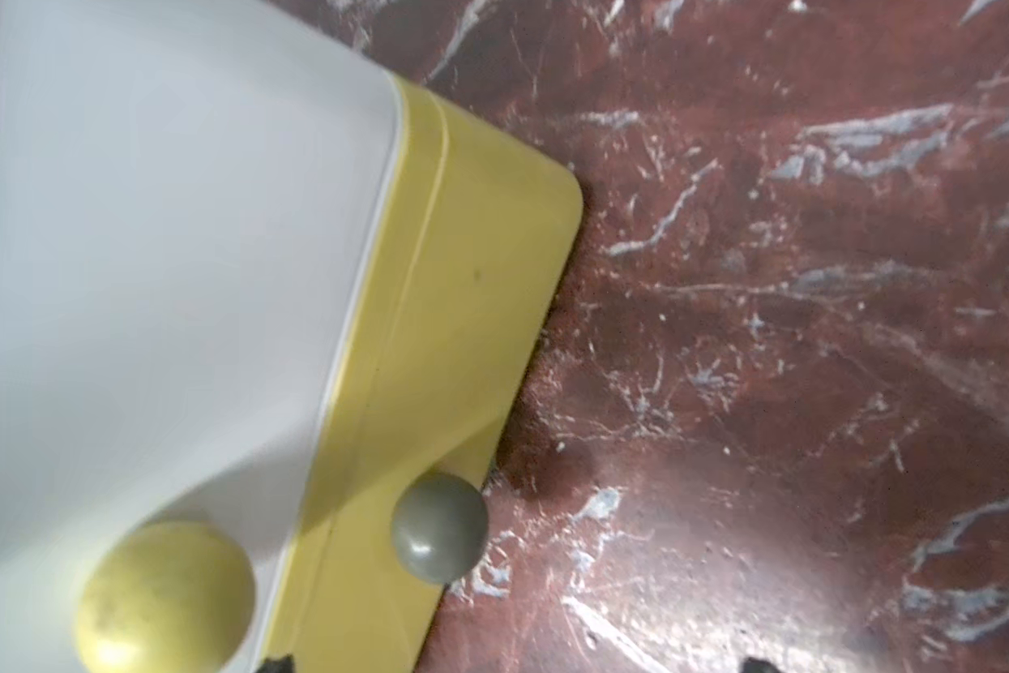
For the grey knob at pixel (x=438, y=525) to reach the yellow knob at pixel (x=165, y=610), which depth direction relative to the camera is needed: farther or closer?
closer
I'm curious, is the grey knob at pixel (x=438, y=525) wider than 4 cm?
no
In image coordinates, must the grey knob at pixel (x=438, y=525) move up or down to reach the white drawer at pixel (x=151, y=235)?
up
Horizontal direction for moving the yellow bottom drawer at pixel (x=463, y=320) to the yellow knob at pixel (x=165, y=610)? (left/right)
left
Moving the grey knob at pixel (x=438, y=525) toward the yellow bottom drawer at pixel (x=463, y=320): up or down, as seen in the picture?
up
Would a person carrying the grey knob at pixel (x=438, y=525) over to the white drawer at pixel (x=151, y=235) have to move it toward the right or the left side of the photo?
left
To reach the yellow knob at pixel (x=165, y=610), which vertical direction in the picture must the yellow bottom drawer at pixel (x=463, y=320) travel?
down
